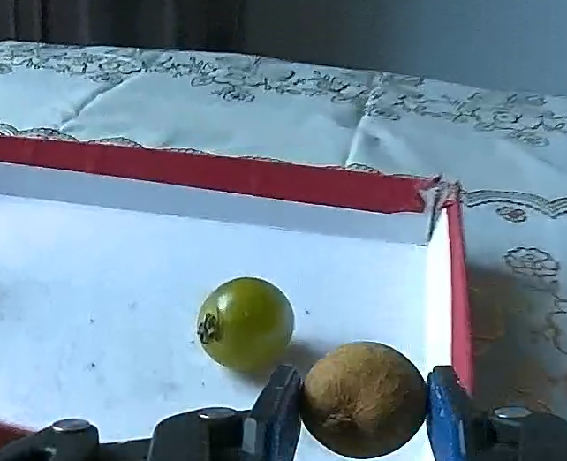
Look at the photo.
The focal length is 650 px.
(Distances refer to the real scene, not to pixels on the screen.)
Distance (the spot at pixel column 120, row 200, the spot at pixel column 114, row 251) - 0.041 metres.
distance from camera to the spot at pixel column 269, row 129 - 0.467 metres.
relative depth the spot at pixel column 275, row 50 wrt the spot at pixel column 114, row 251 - 0.996 metres.
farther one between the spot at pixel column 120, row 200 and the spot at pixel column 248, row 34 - The spot at pixel column 248, row 34.
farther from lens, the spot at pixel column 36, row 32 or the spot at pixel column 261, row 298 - The spot at pixel column 36, row 32.
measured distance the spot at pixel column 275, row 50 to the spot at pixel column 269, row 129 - 0.888 metres.
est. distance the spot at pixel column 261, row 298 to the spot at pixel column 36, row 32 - 0.881 metres.
